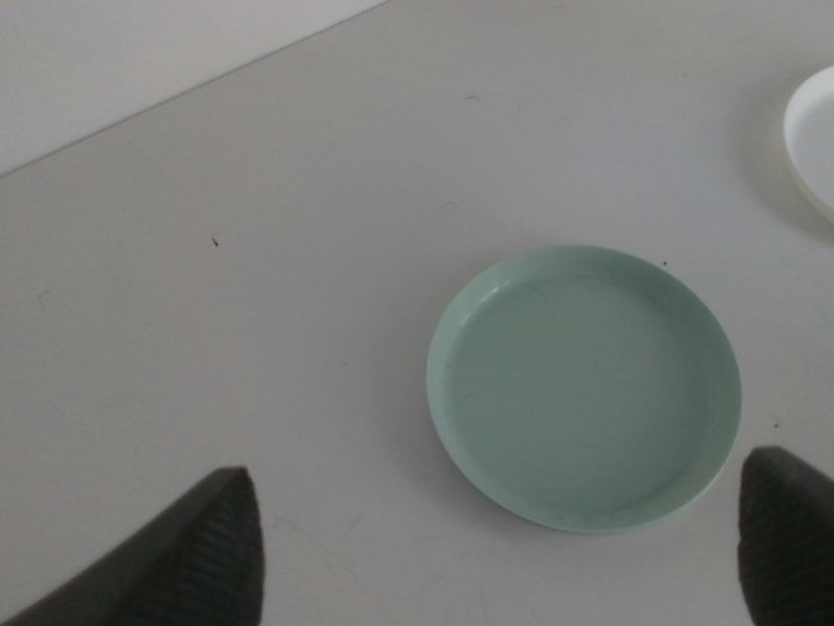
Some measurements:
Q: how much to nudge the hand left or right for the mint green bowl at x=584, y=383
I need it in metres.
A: Probably 0.064 metres to the right.
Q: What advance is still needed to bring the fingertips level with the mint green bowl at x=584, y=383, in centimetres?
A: 35.8 centimetres more.
